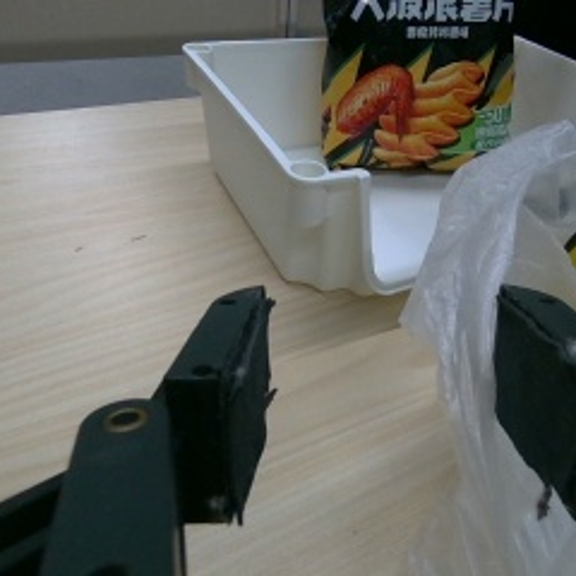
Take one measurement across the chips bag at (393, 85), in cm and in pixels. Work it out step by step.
True size ~ 13.1 cm
Opposite edges: (322, 85), (512, 85)
Size in pixels = 512 - 322 = 190 px
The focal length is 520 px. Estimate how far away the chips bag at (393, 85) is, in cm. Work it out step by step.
Depth = focal length * true size / size in pixels = 520 * 13.1 / 190 = 35.9 cm
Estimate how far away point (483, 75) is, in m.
0.347
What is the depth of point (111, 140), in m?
0.400
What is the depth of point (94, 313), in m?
0.260
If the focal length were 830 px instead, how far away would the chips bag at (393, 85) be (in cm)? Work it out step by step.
Depth = focal length * true size / size in pixels = 830 * 13.1 / 190 = 57.2 cm
